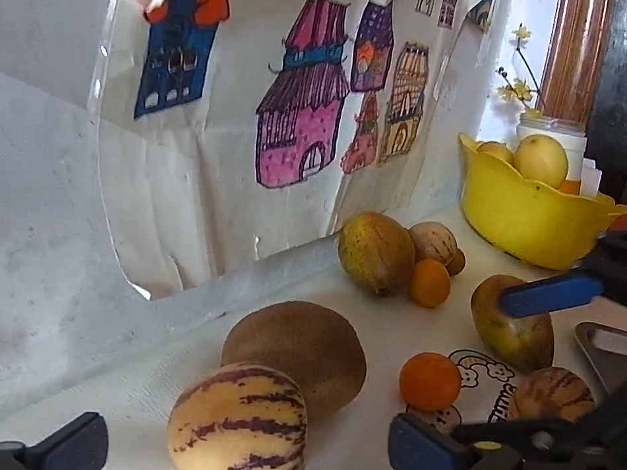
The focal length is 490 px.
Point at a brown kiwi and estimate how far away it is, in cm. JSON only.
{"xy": [297, 354], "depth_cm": 19.8}
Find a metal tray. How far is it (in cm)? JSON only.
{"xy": [620, 345], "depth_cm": 33.7}
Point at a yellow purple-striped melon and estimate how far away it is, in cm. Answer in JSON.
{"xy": [237, 440], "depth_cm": 15.0}
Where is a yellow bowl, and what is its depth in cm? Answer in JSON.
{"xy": [531, 219], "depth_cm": 42.6}
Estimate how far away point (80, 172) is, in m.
0.17
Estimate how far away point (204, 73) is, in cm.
19.2
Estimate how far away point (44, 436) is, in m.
0.18
